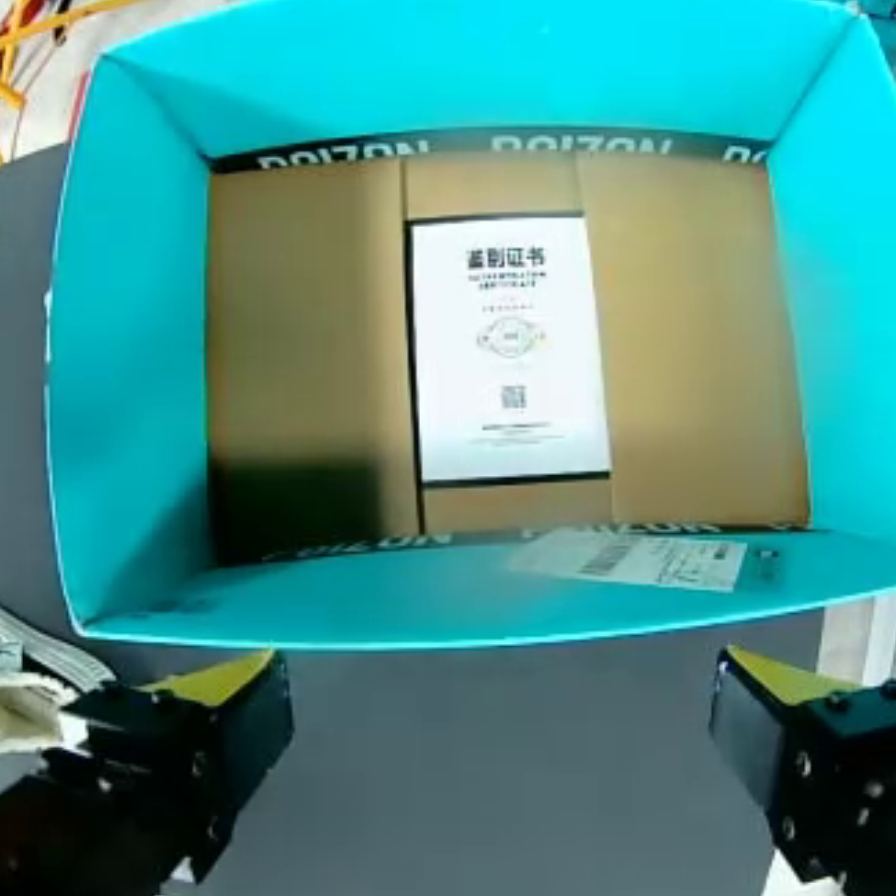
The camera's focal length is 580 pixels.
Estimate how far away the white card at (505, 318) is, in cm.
36.7
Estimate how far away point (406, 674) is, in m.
0.350
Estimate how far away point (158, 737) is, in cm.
6.3
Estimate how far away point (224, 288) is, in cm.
34.2
